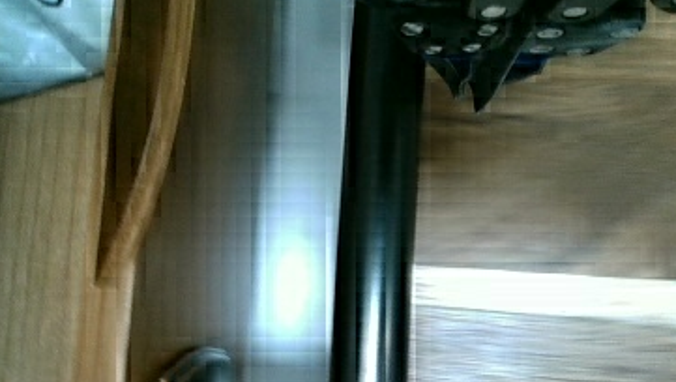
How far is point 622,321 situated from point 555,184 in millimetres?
54

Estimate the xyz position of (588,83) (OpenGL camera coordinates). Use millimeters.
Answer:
(95, 41, -216)

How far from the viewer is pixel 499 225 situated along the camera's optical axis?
212 millimetres

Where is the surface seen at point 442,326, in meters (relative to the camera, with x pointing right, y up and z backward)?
(0.038, -0.049, -0.208)

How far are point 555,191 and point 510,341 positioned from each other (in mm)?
57

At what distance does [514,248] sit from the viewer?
8.28 inches

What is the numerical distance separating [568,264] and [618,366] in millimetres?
39

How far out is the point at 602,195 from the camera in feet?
0.689

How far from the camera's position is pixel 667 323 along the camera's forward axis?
0.660 ft

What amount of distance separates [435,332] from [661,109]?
118mm

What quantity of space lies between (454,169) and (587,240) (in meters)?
0.054

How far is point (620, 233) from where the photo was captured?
207 mm

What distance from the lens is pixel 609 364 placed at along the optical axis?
0.201m

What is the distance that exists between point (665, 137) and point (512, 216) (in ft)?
0.208

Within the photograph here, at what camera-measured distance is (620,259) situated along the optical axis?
0.206 metres

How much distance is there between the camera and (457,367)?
0.205m

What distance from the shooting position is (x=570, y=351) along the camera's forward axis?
20.2cm

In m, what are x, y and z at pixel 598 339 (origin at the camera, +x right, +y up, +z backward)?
(0.092, -0.053, -0.202)
